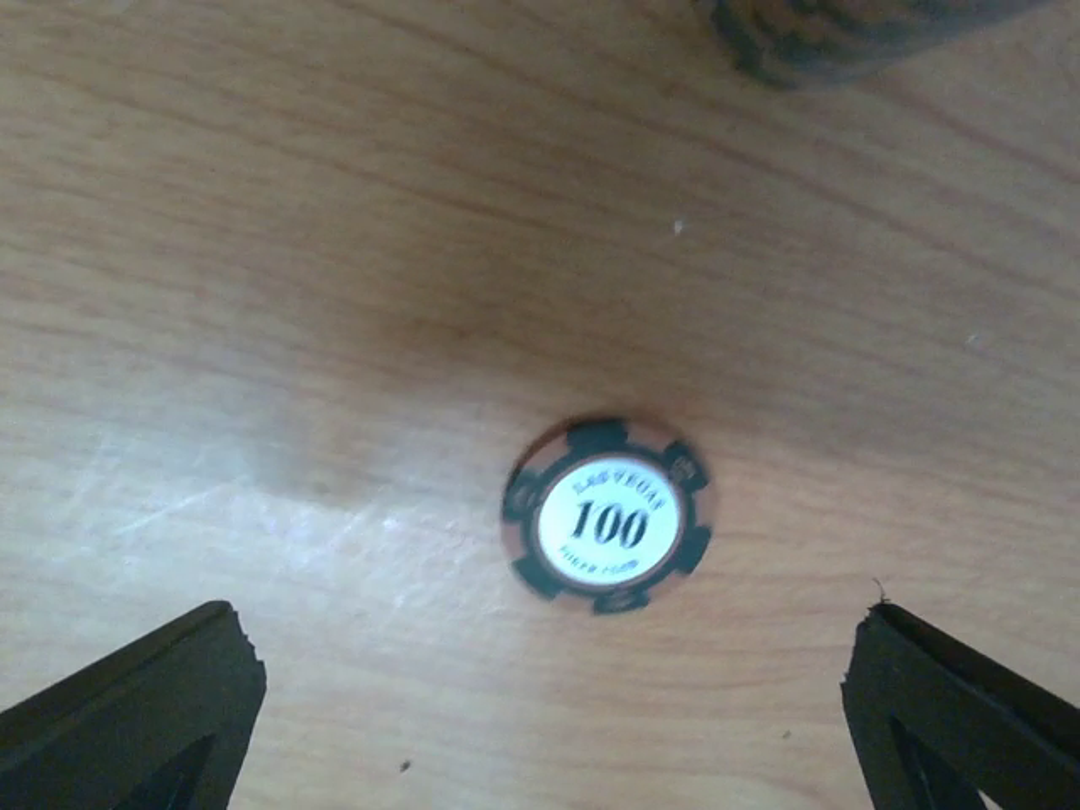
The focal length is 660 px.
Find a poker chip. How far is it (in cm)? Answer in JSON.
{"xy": [610, 502], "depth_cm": 12.1}
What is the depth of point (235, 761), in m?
0.088
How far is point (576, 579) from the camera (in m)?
0.125
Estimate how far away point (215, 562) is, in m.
0.122
